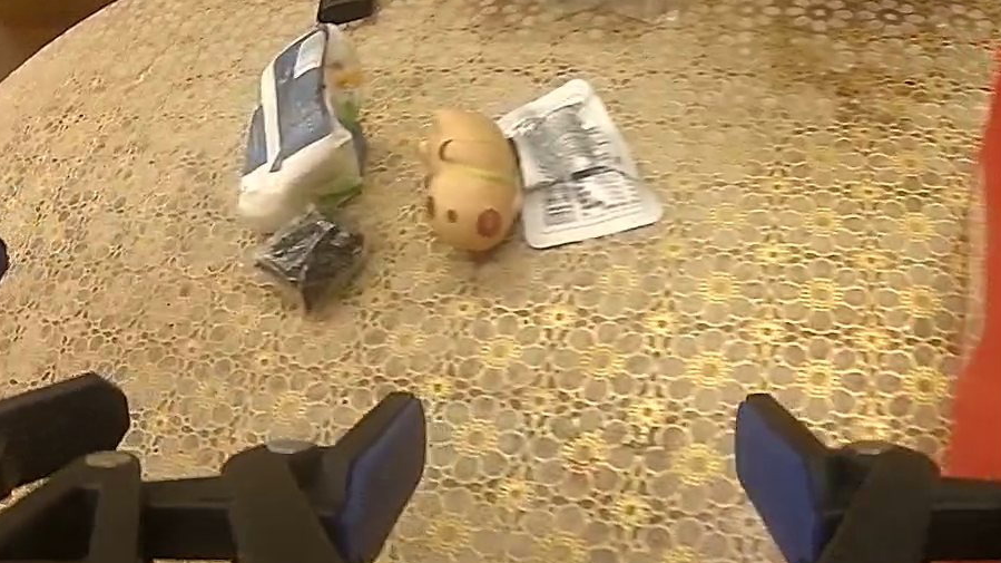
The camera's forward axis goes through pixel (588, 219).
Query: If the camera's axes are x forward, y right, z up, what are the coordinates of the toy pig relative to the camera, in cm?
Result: 40.1, -5.4, 1.2
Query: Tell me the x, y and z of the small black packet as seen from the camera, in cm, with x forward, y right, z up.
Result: 40.3, -13.6, -2.0
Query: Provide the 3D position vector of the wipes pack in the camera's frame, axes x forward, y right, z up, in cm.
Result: 42.3, -14.9, 4.5
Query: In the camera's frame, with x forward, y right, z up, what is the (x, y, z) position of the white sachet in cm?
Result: 43.2, 0.1, 1.8
